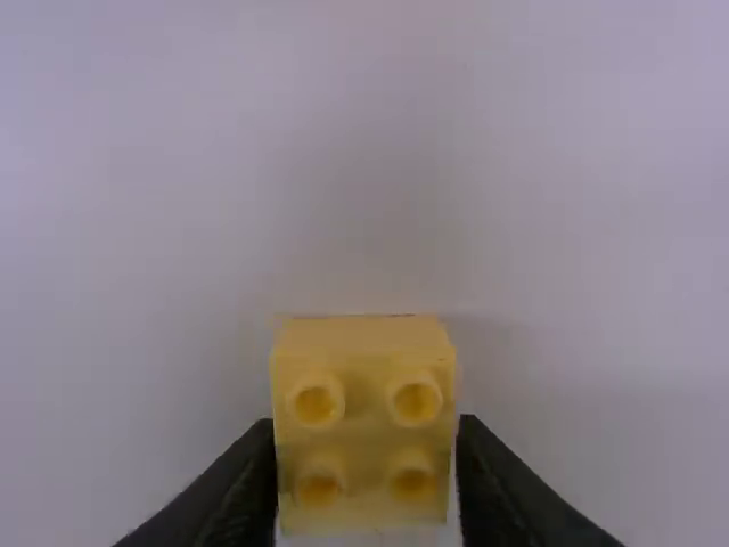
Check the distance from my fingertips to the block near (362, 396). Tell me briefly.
Measured at the fingertips, my distance to the block near (362, 396) is 2.4 centimeters.
